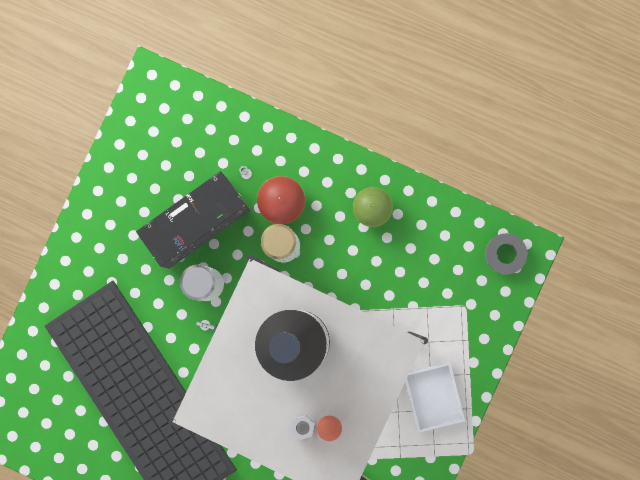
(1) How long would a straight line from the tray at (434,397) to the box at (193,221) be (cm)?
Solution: 47
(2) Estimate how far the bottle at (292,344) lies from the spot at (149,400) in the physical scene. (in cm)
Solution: 85
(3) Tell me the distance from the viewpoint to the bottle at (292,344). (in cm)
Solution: 135
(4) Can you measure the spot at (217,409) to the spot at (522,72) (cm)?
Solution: 150
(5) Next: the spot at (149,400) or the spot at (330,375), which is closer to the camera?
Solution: spot at (330,375)
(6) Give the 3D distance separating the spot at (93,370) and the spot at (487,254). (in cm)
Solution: 65
